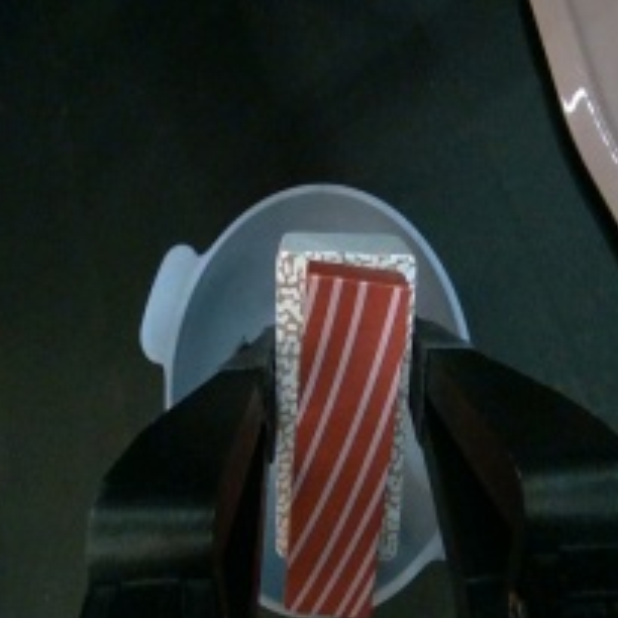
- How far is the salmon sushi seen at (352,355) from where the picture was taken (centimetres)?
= 11
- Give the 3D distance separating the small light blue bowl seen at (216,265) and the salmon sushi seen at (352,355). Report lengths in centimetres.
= 14
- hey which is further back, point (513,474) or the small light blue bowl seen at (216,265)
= small light blue bowl seen at (216,265)
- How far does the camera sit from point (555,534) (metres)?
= 0.07
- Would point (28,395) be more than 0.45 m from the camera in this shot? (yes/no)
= No
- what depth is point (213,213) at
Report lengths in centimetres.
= 29
